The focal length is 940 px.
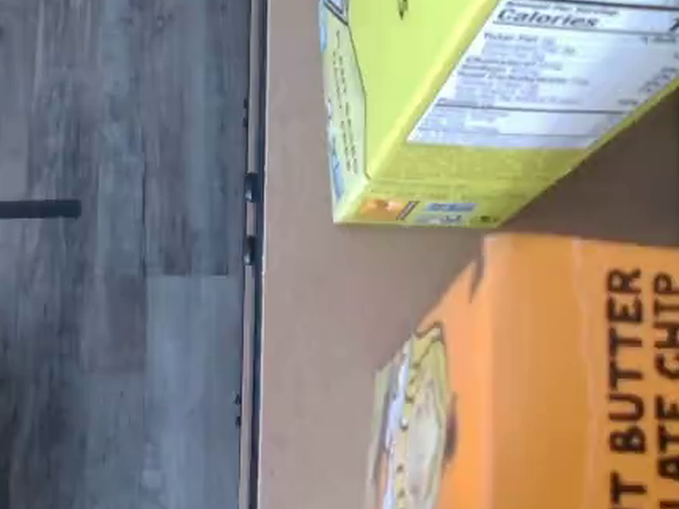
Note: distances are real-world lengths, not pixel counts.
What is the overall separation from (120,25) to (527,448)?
3.289 ft

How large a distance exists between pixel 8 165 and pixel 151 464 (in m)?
0.342

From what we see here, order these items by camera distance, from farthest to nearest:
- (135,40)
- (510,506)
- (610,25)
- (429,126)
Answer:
1. (135,40)
2. (429,126)
3. (610,25)
4. (510,506)

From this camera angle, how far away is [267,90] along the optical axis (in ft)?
0.910

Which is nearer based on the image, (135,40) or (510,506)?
(510,506)

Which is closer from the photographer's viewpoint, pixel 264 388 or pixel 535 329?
pixel 535 329

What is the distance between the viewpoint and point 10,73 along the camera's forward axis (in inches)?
40.04

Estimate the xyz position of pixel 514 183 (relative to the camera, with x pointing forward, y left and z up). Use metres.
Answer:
(0.229, -0.043, 0.017)

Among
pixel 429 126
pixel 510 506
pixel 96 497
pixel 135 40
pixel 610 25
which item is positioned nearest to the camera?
pixel 510 506

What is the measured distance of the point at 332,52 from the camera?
250 millimetres

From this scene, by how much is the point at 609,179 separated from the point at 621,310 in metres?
0.177

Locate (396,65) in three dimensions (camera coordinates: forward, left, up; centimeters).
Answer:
(19.0, -1.2, 3.8)

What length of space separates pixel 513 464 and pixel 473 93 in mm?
85

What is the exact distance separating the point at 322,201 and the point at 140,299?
732 millimetres

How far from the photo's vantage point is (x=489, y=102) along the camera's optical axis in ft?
0.591

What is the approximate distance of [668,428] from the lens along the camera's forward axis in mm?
111

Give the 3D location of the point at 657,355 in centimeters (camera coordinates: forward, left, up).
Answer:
(11.3, -3.8, -1.2)

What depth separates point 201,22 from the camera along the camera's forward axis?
1050mm

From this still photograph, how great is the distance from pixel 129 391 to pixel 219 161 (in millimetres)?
258

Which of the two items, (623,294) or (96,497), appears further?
(96,497)

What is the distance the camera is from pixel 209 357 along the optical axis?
965 mm

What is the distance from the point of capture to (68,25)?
1.035 meters

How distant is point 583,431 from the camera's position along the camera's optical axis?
4.37 inches
